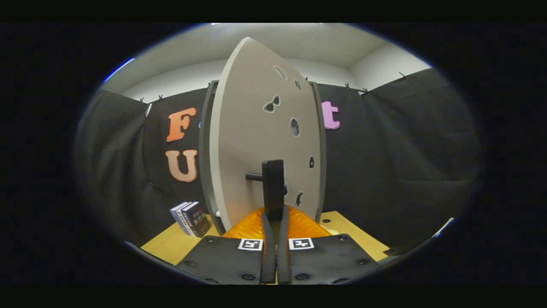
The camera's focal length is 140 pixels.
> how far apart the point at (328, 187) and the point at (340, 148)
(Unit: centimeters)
Roughly 39.5 centimeters.
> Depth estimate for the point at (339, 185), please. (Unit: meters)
Around 1.124 meters.
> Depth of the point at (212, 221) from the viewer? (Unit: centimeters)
The camera is 83.5 centimeters from the point at (212, 221).
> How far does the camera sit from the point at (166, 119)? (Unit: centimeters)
Around 91.1 centimeters.
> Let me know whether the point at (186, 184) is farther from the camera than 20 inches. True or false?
true
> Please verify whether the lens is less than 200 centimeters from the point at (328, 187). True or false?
true
